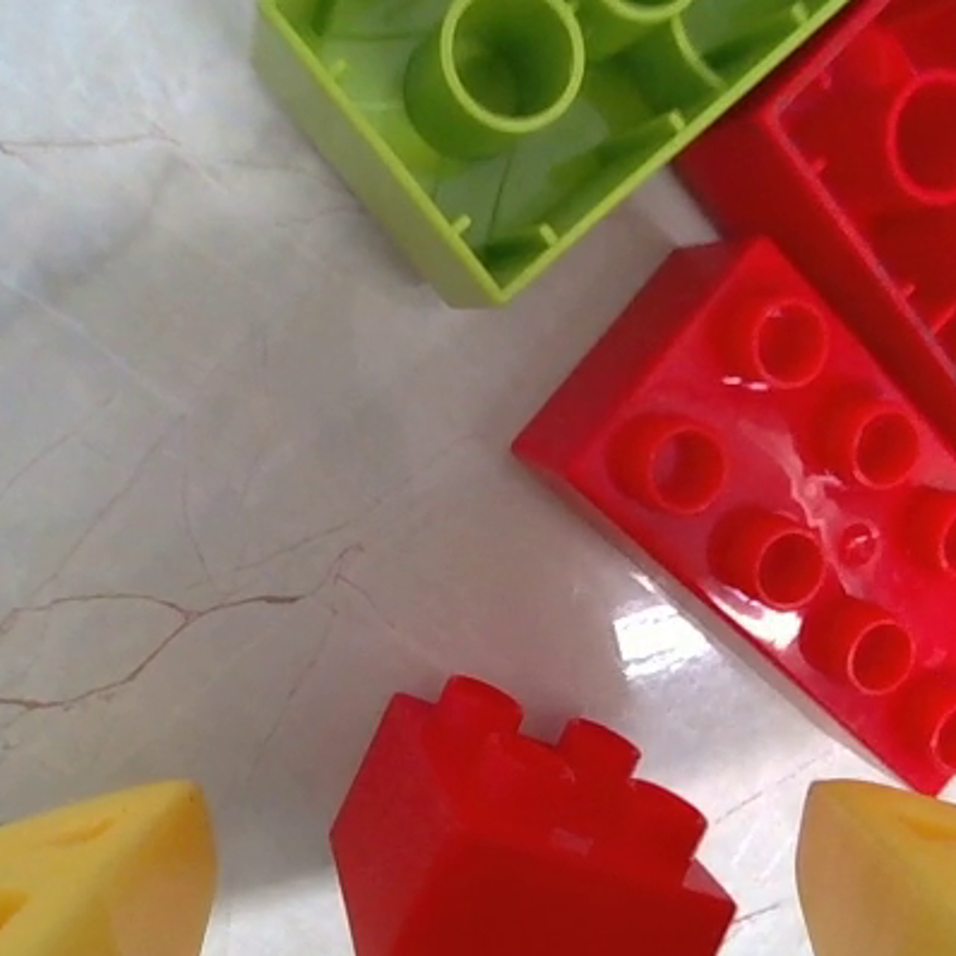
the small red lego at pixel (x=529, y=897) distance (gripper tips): 0.4 inches
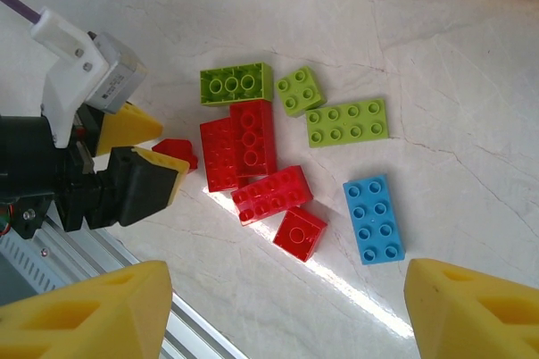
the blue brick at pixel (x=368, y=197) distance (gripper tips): 7.2 inches
